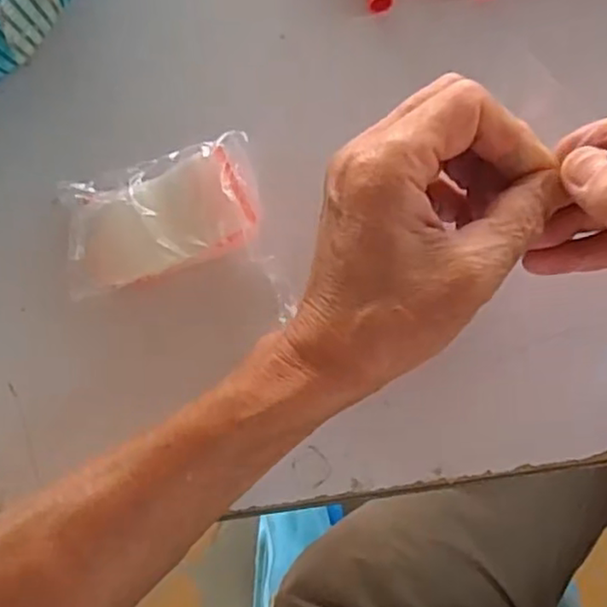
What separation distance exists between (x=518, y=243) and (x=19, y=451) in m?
0.260

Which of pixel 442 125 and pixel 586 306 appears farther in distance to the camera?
pixel 586 306

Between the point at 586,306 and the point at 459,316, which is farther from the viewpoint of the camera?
the point at 586,306

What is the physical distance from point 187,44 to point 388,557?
1.038 ft

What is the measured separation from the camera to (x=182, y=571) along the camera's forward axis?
115.0 centimetres

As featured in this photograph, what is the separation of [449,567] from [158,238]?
269 mm

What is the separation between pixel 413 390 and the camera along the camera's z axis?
319 mm

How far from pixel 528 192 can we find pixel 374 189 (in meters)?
0.064

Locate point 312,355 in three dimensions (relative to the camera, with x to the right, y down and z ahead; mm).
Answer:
(3, 21, 254)

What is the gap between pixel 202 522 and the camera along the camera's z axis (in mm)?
277

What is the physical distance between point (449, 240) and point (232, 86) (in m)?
0.156

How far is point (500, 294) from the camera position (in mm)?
318

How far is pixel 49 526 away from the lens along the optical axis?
26.3 cm

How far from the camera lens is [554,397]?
0.314 m

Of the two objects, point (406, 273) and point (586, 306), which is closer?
point (406, 273)

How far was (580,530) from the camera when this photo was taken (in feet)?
1.416

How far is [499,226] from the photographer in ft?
0.815

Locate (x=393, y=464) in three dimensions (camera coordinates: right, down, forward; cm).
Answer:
(4.4, 8.1, 31.7)

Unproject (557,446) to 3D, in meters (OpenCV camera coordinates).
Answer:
(0.123, 0.070, 0.311)

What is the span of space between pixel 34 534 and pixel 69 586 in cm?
2.6

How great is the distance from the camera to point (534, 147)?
0.257m
